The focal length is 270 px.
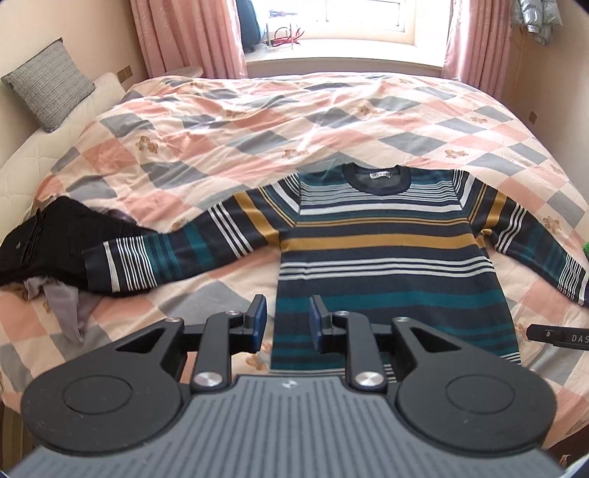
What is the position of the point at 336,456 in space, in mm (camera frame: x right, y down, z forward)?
(8, 40, 37)

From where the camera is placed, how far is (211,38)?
1.393 m

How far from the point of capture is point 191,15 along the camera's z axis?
1.274 metres

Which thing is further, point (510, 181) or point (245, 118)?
point (245, 118)

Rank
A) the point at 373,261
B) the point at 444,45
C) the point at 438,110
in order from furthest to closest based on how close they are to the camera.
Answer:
the point at 444,45
the point at 438,110
the point at 373,261

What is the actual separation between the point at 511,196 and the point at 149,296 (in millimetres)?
889

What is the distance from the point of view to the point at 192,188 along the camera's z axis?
0.700 meters

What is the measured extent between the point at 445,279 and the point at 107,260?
673 millimetres

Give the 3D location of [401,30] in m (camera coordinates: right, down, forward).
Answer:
(1.059, -1.953, 1.903)

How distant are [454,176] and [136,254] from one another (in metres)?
0.779

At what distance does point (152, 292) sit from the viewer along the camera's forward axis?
1.641 ft

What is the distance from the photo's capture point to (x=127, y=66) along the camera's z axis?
141.3cm

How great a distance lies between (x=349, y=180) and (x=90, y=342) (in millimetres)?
692

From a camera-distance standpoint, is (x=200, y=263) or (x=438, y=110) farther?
(x=438, y=110)

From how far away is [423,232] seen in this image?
20.85 inches

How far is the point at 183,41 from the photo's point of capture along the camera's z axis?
1.430 metres

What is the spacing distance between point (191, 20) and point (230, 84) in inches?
32.20

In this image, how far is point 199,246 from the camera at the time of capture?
0.560 meters

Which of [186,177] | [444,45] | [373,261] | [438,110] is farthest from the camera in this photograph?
[444,45]

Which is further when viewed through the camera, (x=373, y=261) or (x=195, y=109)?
(x=195, y=109)

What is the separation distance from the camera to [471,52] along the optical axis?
1.248 metres

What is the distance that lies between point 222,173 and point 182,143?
8.88 inches

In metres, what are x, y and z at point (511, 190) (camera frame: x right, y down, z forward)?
(0.585, -0.117, 0.538)
